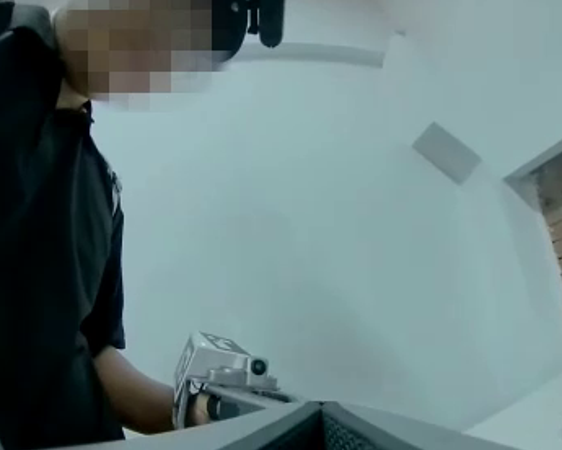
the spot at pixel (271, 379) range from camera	9 inches
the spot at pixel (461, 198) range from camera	31 inches
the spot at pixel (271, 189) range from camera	30 inches
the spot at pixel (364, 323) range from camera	24 inches
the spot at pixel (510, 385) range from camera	17 inches
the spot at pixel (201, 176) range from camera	30 inches
